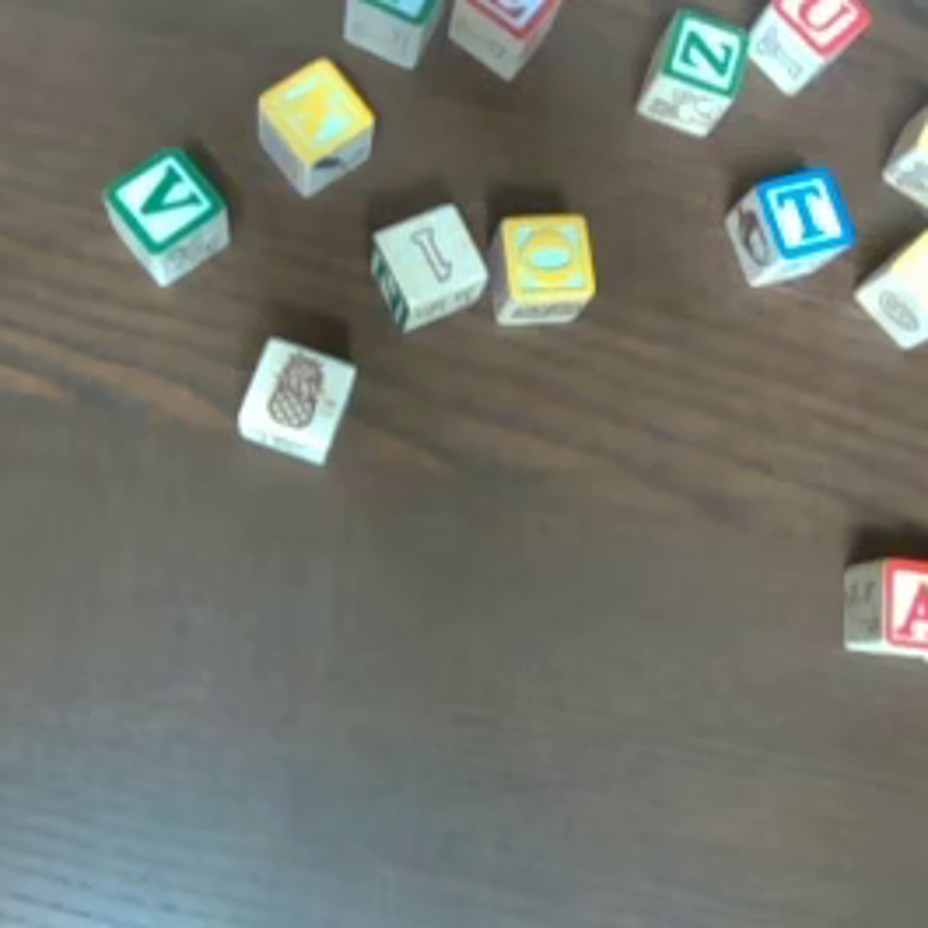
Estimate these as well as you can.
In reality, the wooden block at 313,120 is 4 centimeters wide.
